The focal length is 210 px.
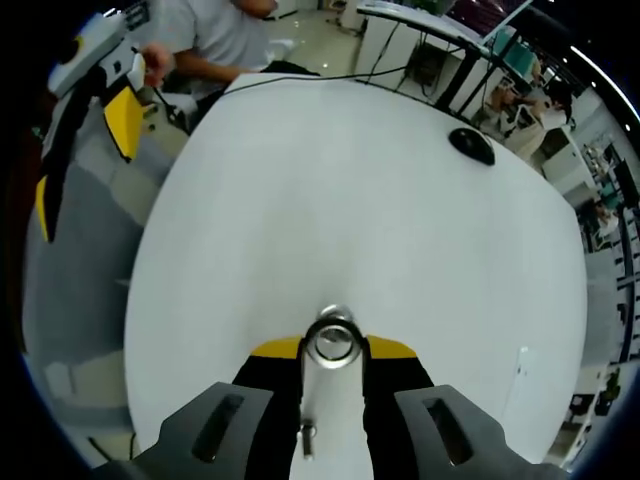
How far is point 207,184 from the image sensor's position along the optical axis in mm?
224

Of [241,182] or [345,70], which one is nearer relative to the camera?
[241,182]

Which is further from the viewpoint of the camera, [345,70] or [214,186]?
[345,70]

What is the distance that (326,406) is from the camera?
170 millimetres

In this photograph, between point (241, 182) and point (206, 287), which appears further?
point (241, 182)

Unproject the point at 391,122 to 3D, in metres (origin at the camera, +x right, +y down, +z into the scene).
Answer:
(0.103, -0.196, 0.289)

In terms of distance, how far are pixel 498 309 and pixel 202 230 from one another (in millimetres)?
401

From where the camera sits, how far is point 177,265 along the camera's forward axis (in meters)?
0.193

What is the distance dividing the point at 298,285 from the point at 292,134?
19.8 cm

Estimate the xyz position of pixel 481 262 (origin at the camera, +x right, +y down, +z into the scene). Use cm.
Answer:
(21.3, 2.5, 23.6)

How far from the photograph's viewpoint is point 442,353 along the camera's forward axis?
7.74 inches

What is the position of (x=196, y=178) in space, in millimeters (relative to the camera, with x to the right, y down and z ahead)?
(-167, -85, 225)

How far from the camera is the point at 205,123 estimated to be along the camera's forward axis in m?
0.254

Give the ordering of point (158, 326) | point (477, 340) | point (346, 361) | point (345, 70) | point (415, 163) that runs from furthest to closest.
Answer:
point (345, 70) > point (415, 163) > point (477, 340) > point (158, 326) > point (346, 361)

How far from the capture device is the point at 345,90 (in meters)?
0.303

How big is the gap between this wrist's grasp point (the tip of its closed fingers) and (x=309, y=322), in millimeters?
74

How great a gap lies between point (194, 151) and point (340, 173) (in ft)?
0.688

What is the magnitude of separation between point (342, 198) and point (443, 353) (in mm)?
219

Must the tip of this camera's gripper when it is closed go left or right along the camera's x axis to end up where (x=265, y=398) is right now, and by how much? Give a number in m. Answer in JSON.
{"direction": "left", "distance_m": 0.023}

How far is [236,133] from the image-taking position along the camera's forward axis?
25.1 centimetres

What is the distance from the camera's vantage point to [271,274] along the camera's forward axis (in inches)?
8.03

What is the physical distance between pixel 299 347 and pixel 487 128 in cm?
234.6

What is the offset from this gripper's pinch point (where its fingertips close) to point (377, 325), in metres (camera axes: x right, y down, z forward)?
(0.047, 0.021, 0.075)

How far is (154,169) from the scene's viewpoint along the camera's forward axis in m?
0.222

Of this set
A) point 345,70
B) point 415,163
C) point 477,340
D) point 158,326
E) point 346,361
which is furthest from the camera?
point 345,70

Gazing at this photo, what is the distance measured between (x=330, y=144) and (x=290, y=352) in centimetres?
25.2

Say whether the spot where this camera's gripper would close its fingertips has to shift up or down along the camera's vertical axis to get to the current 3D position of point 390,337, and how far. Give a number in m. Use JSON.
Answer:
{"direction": "down", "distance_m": 0.035}
